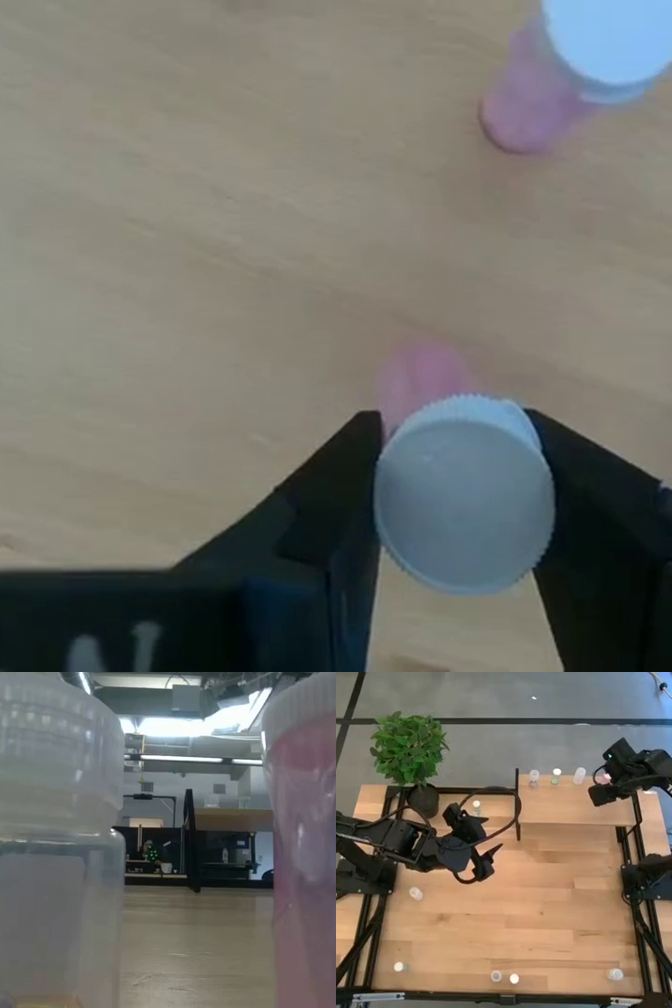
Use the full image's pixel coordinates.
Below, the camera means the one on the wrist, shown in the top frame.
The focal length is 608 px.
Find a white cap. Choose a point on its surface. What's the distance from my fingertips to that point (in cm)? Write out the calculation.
Where the fingertips would meet: pixel (446, 437), depth ≈ 10.9 cm
White cap: pixel (463, 501), depth ≈ 8.4 cm
Forward = object depth - fingertip depth = 8.4 - 10.9 = -2.5 cm
Right of the fingertips ≈ 0.0 cm
Down from the fingertips ≈ 0.5 cm
Total distance = √(forward² + right² + down²) = √((-2.5)² + 0.0² + 0.5²) = 2.5 cm
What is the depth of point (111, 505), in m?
0.163
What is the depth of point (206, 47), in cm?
15.6
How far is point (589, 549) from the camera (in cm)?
7.3
